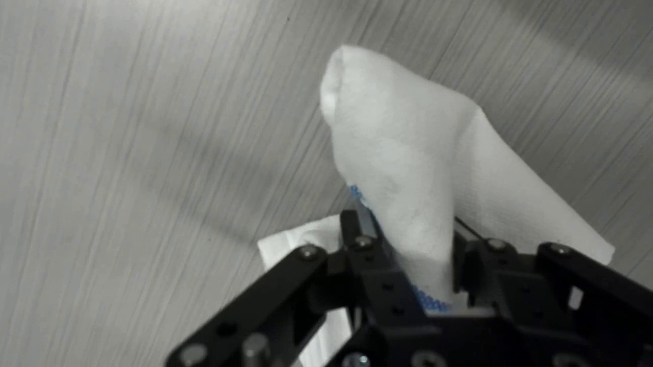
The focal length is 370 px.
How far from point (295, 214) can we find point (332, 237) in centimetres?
2.2

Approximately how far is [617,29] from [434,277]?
4.77 inches

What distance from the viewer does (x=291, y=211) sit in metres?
0.182

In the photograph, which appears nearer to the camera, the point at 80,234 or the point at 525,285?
the point at 525,285

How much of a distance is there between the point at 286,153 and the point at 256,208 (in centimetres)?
3.2

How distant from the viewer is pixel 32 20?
0.508ft

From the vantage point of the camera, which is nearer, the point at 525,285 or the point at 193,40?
the point at 525,285

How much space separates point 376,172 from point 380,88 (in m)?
0.030

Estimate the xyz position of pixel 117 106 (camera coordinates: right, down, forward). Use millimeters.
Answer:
(-93, -35, 167)

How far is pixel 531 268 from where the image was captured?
0.397ft

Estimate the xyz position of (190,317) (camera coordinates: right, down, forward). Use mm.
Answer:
(-76, 74, 210)

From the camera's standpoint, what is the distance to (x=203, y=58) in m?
0.158

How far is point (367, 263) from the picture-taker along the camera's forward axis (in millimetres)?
116

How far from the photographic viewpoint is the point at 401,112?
13.4 cm

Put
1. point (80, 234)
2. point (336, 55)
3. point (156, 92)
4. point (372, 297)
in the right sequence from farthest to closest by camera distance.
point (80, 234), point (156, 92), point (336, 55), point (372, 297)

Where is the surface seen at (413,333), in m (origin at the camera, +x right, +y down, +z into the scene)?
(0.019, 0.032, 0.080)

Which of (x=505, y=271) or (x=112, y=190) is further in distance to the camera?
(x=112, y=190)

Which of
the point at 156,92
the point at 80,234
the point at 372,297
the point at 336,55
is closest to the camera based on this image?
the point at 372,297

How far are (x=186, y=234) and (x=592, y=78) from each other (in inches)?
7.72

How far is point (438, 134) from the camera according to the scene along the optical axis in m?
0.139

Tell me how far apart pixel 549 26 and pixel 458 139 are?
0.058 metres

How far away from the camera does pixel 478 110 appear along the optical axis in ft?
0.506

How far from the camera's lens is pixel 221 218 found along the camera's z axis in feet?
0.609
